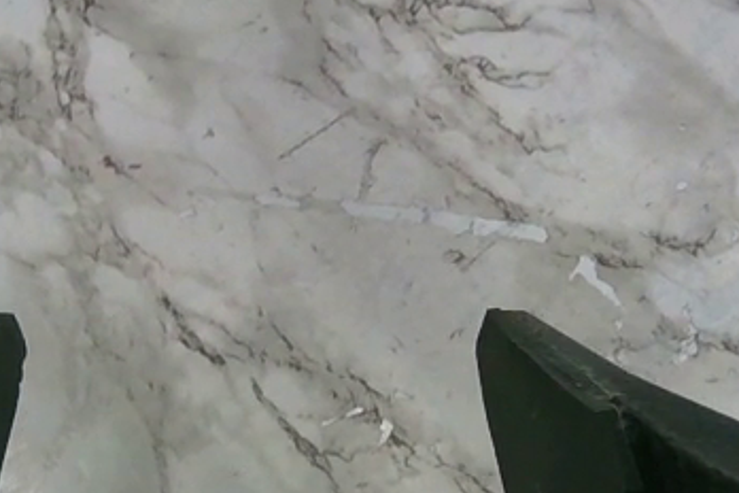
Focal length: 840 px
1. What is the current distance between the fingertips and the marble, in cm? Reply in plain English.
Around 18.0 centimeters to the marble.
